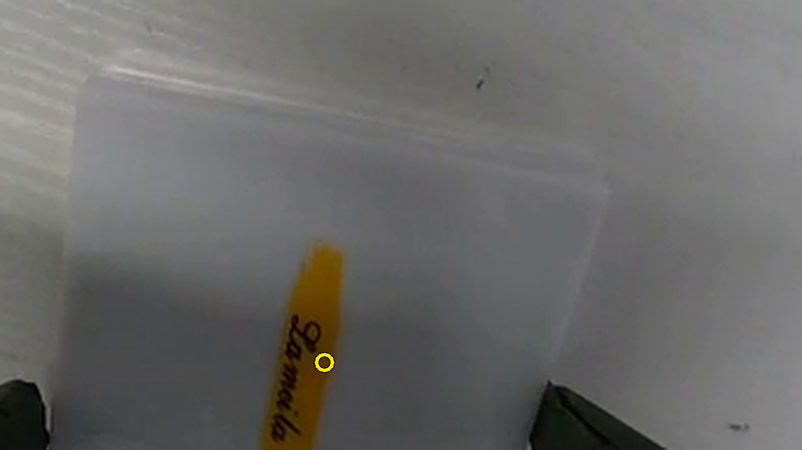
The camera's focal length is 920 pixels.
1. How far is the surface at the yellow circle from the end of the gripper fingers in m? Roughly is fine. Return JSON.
{"answer_m": 0.01}
